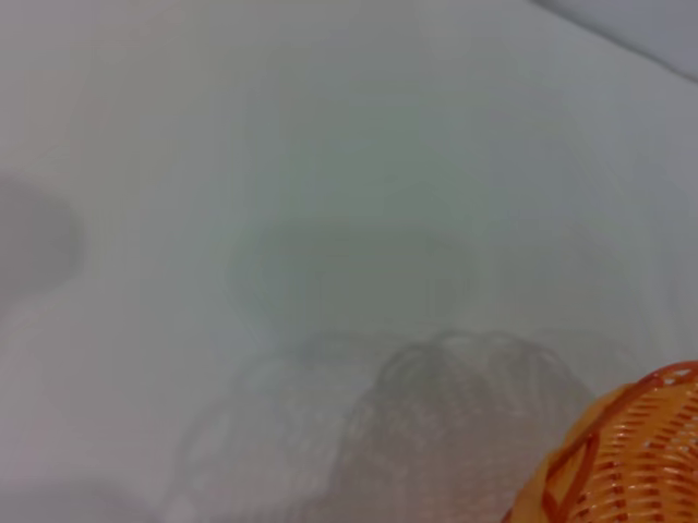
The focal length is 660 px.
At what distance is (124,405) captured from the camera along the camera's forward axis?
0.18 m

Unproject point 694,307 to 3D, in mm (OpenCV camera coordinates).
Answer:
(217, 27, 412)

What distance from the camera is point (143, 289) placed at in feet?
0.65

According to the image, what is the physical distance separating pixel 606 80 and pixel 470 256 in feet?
0.67

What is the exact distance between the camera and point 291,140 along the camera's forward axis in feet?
0.82

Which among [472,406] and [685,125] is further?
[685,125]

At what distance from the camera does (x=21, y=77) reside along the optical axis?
0.637 ft

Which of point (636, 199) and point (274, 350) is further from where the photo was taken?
point (636, 199)

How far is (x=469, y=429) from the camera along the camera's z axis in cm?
26.5

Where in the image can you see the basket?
(626, 458)

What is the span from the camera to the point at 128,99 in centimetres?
21.3

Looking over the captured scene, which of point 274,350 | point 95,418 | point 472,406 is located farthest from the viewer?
point 472,406

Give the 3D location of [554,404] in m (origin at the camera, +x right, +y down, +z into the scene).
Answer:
(0.096, 0.064, 0.303)

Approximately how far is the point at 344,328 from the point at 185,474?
77mm

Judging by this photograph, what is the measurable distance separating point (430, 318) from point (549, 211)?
114 millimetres

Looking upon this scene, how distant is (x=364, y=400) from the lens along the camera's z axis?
0.24m

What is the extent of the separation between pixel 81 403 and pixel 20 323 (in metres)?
0.03

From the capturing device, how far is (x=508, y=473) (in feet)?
0.89
